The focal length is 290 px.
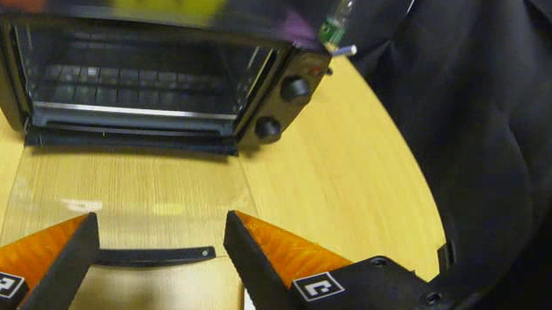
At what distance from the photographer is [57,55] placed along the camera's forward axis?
0.799 ft

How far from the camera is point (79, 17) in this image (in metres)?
0.141

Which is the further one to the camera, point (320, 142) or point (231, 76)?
point (320, 142)

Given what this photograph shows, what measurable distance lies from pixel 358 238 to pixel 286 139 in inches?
8.24

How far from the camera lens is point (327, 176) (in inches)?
16.93

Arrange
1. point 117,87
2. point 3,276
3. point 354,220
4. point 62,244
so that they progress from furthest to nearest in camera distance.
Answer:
1. point 354,220
2. point 117,87
3. point 62,244
4. point 3,276

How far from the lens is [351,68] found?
683mm

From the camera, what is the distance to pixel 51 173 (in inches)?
9.33

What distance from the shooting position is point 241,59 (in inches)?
12.10

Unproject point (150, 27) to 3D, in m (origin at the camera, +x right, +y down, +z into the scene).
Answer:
(-0.089, -0.107, 0.173)

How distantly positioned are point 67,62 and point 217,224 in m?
0.290

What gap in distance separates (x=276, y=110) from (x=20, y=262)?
281mm

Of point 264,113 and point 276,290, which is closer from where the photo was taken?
point 276,290

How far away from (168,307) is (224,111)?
0.260 m

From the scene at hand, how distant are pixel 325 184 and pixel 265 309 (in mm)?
328

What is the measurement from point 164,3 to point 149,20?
0.039m

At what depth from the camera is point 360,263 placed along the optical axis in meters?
0.100

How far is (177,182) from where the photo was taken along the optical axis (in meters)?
0.313

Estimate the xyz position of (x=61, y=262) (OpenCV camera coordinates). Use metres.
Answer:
(-0.076, 0.054, 0.080)

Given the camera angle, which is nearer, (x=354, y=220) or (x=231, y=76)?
(x=231, y=76)

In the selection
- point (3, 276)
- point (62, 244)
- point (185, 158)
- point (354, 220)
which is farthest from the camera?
point (354, 220)

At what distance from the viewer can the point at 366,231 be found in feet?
1.378

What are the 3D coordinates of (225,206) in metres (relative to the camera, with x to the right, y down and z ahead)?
(-0.056, 0.070, 0.329)
